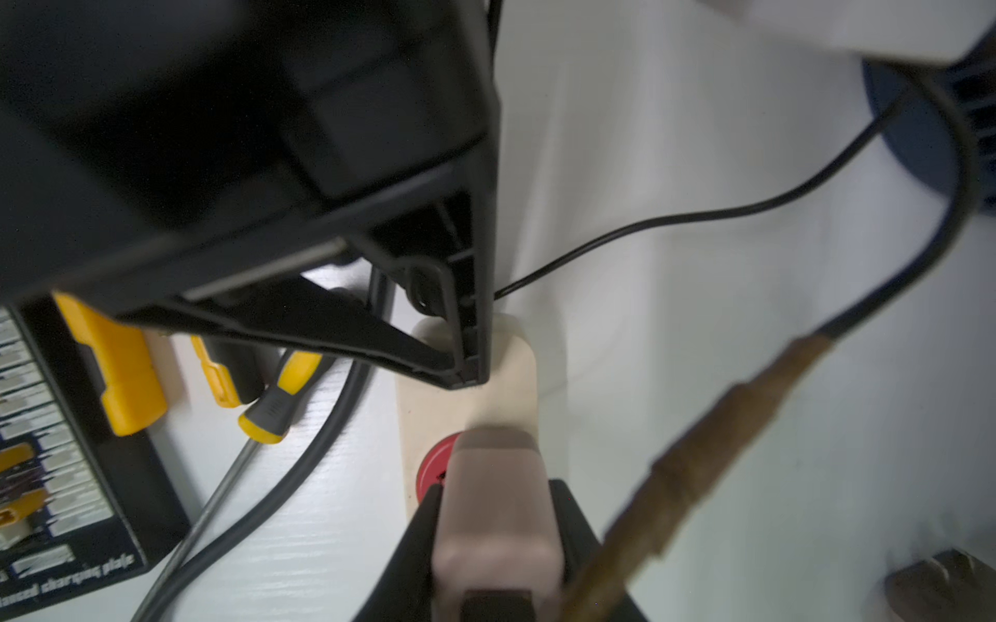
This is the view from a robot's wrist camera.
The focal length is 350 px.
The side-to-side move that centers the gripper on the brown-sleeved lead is 1.7 centimeters to the right.
